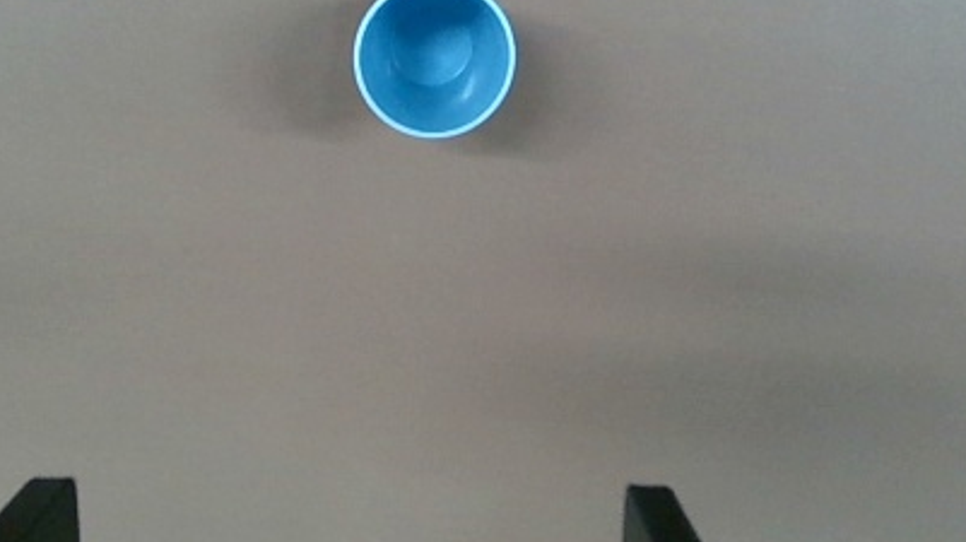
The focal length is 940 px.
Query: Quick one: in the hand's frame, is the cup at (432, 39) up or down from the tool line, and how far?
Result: Move 88 mm up.
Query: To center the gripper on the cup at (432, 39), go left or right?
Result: The cup at (432, 39)? right.
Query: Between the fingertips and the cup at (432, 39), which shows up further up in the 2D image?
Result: The cup at (432, 39) is further up in the 2D image.
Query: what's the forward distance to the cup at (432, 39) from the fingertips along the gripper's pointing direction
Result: 406 mm ahead.
